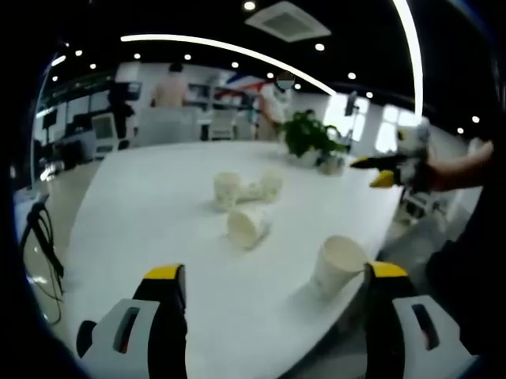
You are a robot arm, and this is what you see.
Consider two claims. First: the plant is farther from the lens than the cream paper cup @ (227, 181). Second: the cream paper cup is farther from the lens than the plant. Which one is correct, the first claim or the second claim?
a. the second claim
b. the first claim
b.
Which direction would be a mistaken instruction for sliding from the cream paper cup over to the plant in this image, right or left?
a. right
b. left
b.
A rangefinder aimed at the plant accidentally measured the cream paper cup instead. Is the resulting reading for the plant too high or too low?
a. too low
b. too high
a.
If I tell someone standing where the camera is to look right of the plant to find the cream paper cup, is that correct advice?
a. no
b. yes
a.
